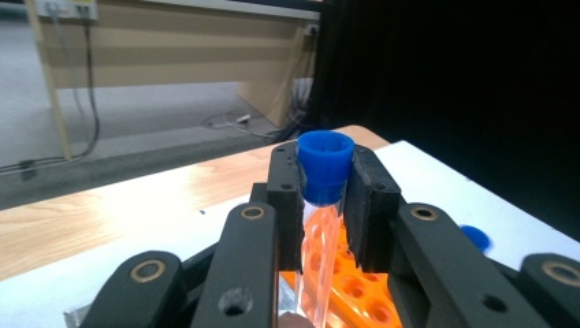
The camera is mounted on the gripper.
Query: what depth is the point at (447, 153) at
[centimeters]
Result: ~107.9 cm
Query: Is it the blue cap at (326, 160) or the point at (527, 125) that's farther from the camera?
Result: the point at (527, 125)
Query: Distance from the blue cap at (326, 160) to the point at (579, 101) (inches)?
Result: ~40.5 in
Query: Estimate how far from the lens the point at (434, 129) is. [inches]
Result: ~43.6 in
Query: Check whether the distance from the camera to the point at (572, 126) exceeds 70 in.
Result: no
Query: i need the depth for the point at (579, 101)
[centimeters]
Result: ~78.0 cm
